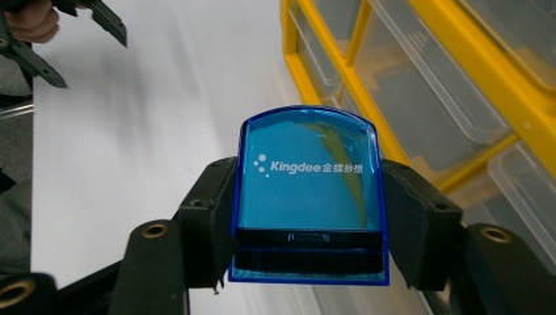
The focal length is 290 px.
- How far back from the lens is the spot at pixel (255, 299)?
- I'd say 0.268 m.
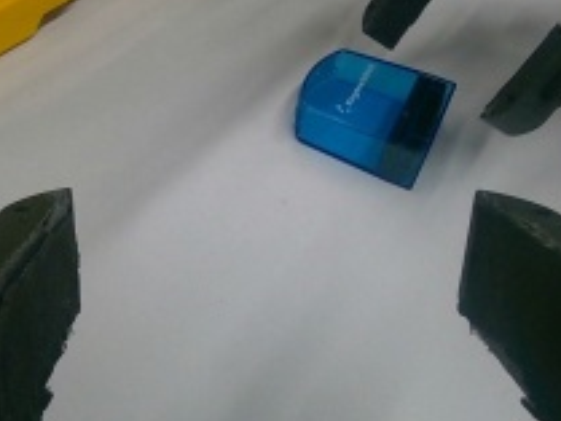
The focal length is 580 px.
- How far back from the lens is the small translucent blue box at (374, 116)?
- I'd say 0.243 m.
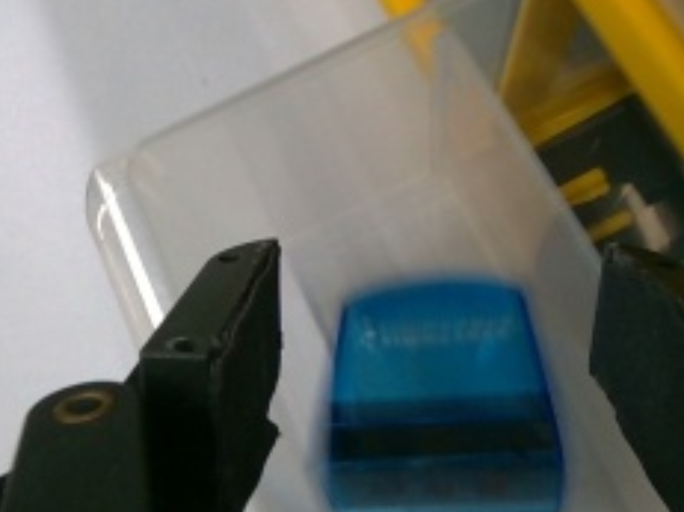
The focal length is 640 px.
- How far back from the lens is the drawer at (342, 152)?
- I'd say 0.230 m.
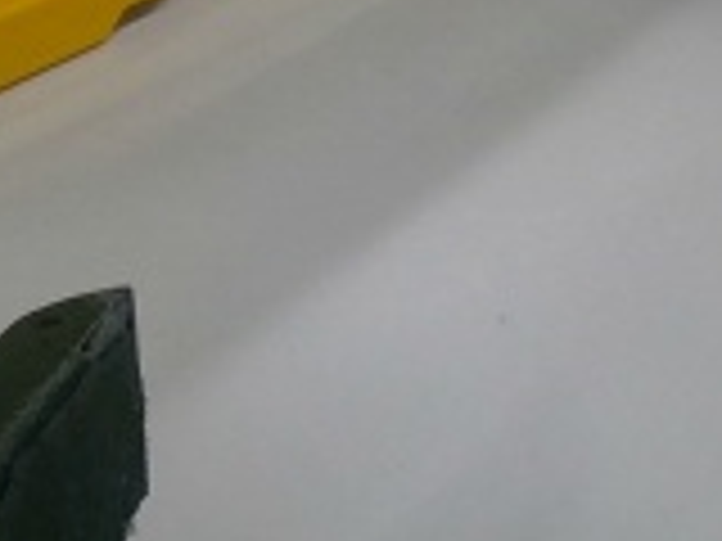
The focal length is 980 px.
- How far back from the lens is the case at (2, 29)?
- I'd say 0.277 m.
